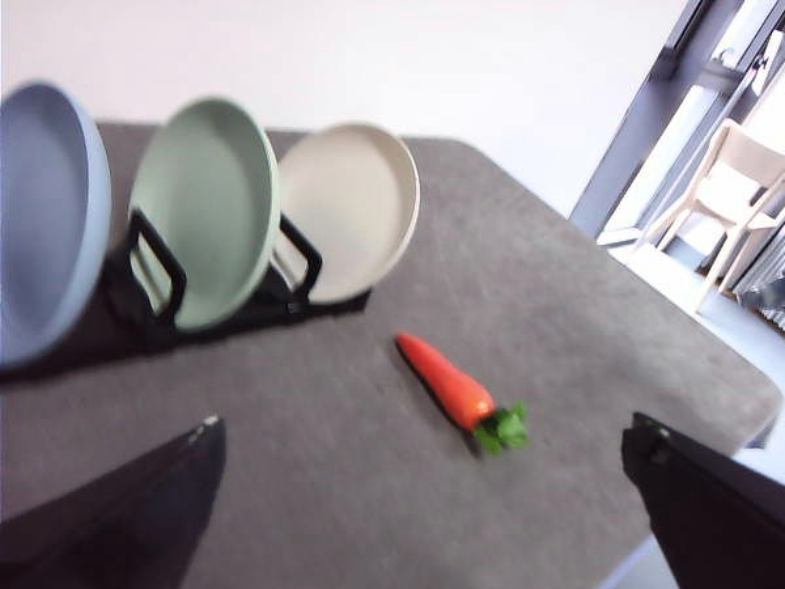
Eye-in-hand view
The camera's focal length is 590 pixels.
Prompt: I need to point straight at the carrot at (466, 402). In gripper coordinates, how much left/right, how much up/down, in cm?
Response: right by 3.6 / down by 20.4

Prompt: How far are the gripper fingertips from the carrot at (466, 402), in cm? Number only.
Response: 43.7

